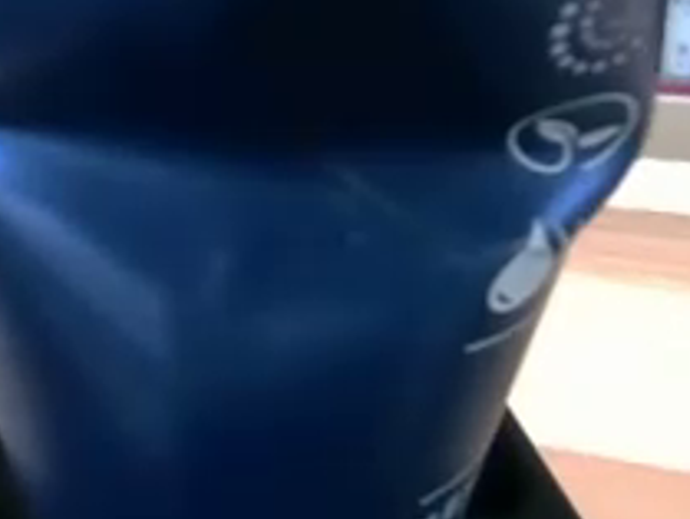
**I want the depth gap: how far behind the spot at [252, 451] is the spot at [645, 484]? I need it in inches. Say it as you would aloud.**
nineteen inches

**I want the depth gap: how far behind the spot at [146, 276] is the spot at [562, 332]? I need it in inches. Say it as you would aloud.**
twenty inches

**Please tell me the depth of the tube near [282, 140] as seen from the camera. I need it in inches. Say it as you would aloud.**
two inches

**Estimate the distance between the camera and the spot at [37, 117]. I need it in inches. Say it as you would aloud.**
two inches

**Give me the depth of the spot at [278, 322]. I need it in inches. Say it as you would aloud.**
two inches

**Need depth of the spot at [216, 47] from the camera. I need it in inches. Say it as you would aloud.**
two inches

